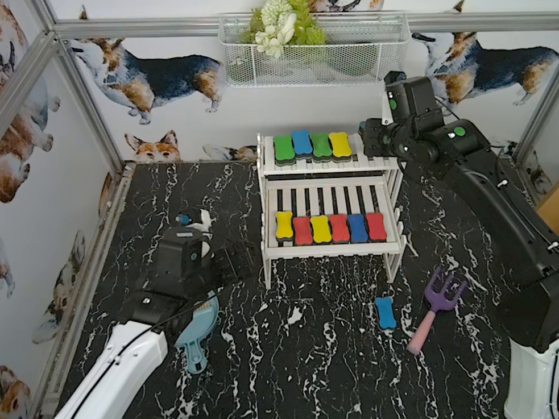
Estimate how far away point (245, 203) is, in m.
1.148
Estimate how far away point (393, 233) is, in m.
0.914
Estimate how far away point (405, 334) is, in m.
0.913
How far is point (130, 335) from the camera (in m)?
0.531
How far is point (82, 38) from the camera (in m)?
0.976
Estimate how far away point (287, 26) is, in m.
0.799
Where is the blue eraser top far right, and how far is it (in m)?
(386, 319), 0.914 m
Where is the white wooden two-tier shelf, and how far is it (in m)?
(317, 201), 0.979 m
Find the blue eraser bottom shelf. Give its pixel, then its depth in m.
(358, 233), 0.896 m
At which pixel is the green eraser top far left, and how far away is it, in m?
(283, 150), 0.869 m
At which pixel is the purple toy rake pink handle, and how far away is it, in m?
(446, 298), 0.959 m
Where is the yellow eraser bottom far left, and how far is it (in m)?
(284, 219), 0.931 m
